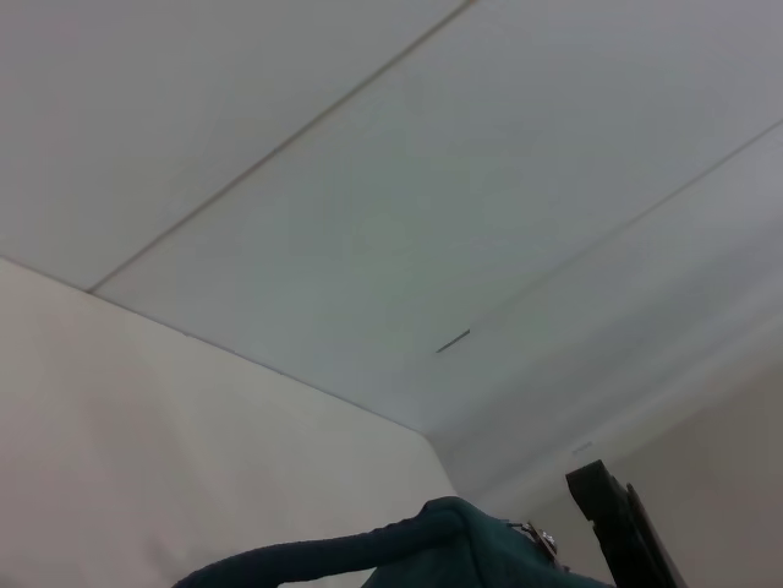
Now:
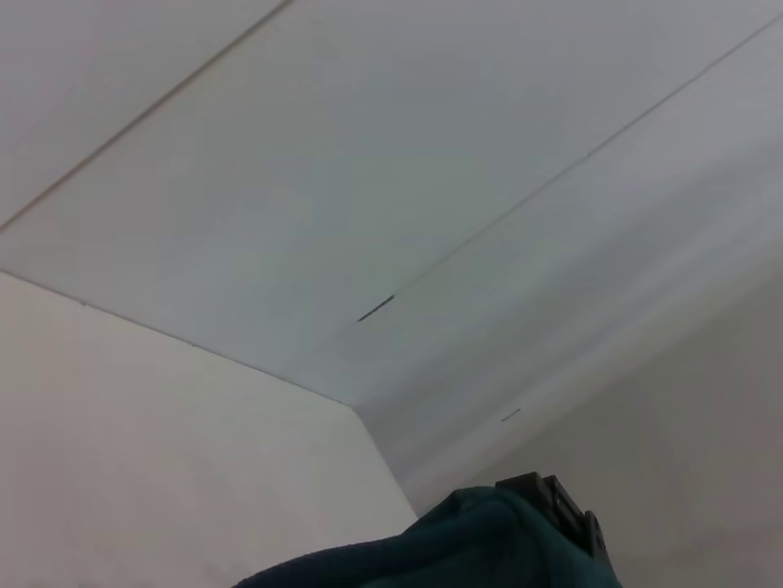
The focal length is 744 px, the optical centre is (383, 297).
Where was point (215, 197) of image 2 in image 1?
[311, 239]
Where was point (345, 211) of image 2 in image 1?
[429, 251]
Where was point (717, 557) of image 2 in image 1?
out of view
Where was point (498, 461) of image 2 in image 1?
[565, 492]
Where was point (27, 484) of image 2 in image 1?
[141, 504]
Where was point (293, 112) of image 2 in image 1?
[386, 162]
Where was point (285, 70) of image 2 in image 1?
[383, 126]
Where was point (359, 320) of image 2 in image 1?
[435, 352]
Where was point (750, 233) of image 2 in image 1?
out of view
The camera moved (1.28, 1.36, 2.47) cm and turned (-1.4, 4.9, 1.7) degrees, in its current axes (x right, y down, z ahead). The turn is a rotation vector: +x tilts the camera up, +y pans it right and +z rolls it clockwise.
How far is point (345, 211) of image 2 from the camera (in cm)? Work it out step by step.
Match in image 1: (429, 251)
Lens distortion: small
With the camera's turn undone = (429, 251) rotated by (1.4, -4.9, -1.7) degrees = (364, 232)
Disparity in y = 232 − 211 = 21 px
Pixels from centre = 232 − 297 = -65 px
Depth = (focal length × move down − pixels from centre × move ahead) ÷ disparity = (744 × 1.36 − (-65) × 2.47) ÷ 21 = (1011.84 − (-160.55)) ÷ 21 = 1172.39 ÷ 21 = 55.8 cm
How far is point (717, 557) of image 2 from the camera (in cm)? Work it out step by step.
Match in image 1: out of view, so can't triangulate
Depth ≈ 143.9 cm
